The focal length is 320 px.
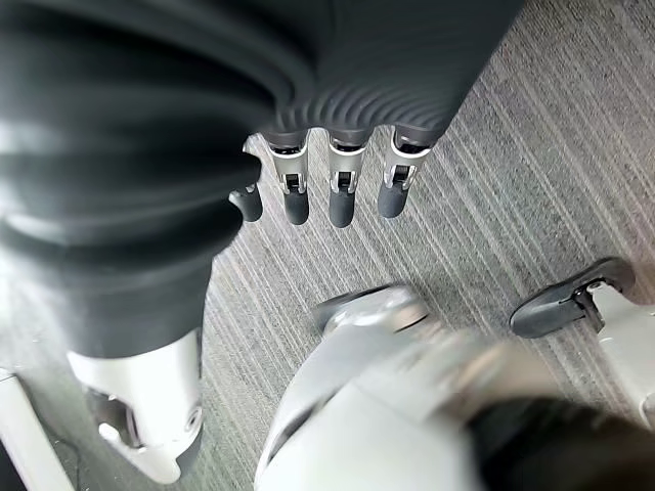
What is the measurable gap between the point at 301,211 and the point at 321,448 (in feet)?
0.460

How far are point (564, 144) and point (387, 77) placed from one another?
59.4 cm

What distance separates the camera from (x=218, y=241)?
0.070 meters

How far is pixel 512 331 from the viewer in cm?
57.8

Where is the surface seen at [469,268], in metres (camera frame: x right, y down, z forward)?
(0.289, 0.011, 0.586)

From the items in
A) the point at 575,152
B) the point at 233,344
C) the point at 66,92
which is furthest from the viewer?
the point at 233,344

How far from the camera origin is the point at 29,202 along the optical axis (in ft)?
0.160

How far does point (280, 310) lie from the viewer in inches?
29.85

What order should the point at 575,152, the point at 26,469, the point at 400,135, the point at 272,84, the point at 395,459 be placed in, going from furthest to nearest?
the point at 26,469
the point at 575,152
the point at 395,459
the point at 400,135
the point at 272,84

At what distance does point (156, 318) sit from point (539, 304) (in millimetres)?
638

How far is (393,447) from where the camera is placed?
17.5 centimetres

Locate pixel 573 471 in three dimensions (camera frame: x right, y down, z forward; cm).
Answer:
(10.4, 8.2, 12.5)

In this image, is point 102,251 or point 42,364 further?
point 42,364

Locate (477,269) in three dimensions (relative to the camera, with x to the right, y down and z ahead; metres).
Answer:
(0.302, 0.012, 0.581)

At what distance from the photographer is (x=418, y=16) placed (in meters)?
0.063

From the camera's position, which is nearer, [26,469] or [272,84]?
[272,84]

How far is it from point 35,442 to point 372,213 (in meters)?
1.435

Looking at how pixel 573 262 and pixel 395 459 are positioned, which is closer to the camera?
pixel 395 459

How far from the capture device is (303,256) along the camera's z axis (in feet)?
2.329

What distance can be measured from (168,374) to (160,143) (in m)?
0.048

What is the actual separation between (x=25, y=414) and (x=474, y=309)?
5.027 ft

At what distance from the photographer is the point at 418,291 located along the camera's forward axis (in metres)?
0.629

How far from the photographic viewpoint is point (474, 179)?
55.8 centimetres
